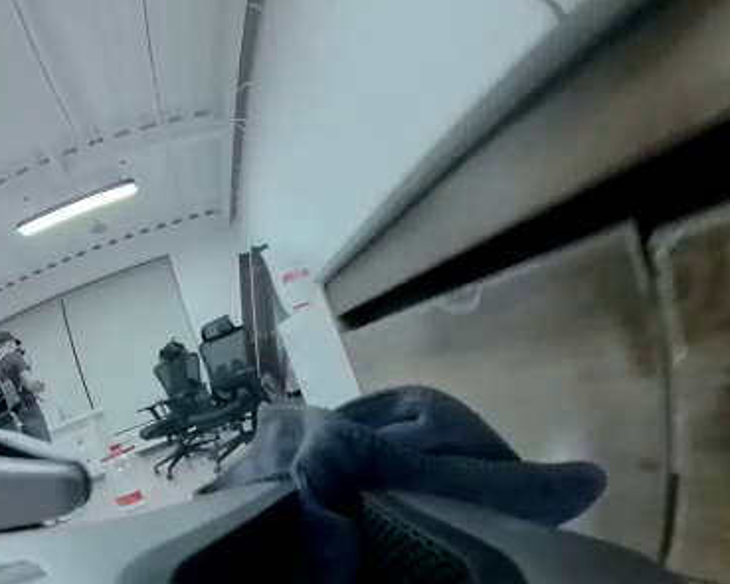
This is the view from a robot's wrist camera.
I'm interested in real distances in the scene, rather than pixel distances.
How far is pixel column 214, row 379 away from pixel column 131, row 331?
189.8 cm.
How far is pixel column 467, row 357 away from pixel column 343, row 88?
125.0 cm.
How far is pixel column 179, row 452 away from pixel column 471, row 345?
263.2 cm.
How far into the scene is pixel column 214, row 379, counting from the camera?
217.4 cm.
What's the range from the camera to pixel column 131, row 331?
304.4 cm.
Please verify whether the lens is less than 63 cm from pixel column 343, row 88.
No.
How far back from the lens is pixel column 471, row 345?
23.1 cm.
